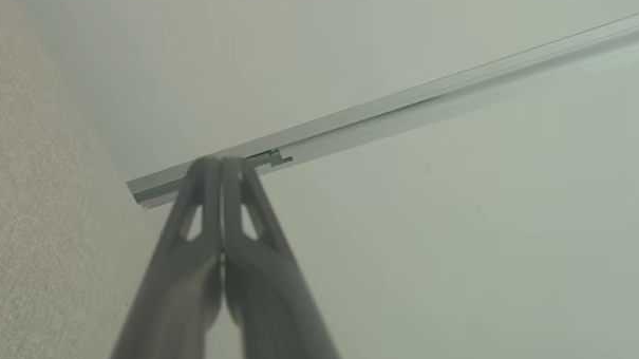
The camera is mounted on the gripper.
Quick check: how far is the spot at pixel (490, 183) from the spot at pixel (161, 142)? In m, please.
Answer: 0.534 metres.
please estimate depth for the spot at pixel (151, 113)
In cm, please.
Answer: 70.4 centimetres.
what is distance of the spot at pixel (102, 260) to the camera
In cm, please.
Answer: 34.4 centimetres.
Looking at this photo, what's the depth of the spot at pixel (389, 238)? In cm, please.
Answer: 93.5 centimetres.
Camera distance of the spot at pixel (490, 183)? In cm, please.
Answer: 89.8 centimetres.
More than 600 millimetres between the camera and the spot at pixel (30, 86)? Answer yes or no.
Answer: No.
